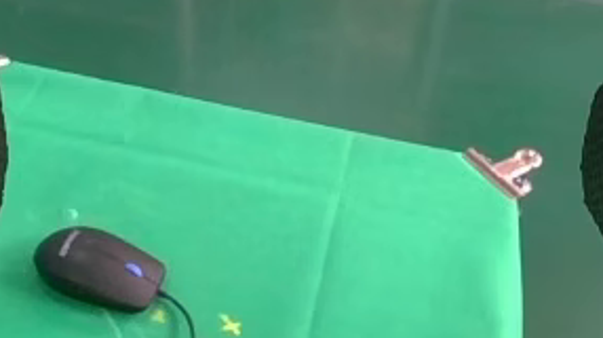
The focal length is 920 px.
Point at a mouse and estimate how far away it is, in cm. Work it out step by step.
Pixel: (95, 267)
Endpoints: (39, 247), (159, 288)
Size in pixels = √((159 − 39)² + (288 − 247)²) = 127 px
True size ≈ 9.5 cm
Depth = focal length × true size / size in pixels = 920 × 9.5 / 127 = 68.8 cm
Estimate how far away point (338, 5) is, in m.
2.490
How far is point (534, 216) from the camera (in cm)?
184.3
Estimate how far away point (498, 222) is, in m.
0.782
